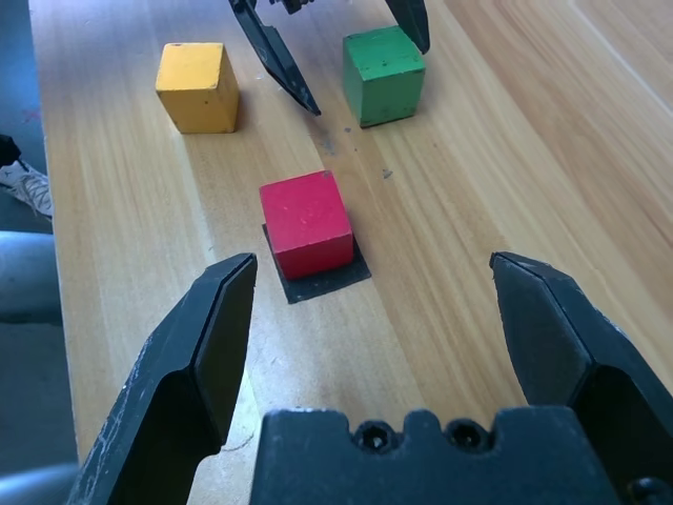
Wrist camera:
> Does the red block seen at x=309, y=230 surpass 20 millimetres in width?
Yep
> So how far away from us is the green block seen at x=384, y=67 in this picture (millimetres)? No need to be exact. Spell it out.
Two hundred fifty-two millimetres
> How far would I have to move to get from the red block seen at x=309, y=230 to the green block seen at x=384, y=67 in a straight line (millimetres)? No need to be exact. Spell it out.
One hundred seventeen millimetres
